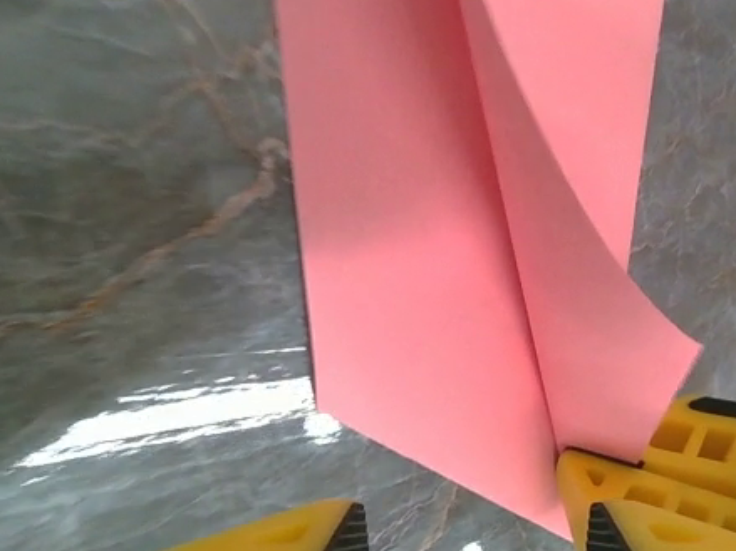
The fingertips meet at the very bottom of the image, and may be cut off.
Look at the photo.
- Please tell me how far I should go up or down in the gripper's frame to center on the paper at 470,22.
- 62mm up
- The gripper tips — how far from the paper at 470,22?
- 90mm
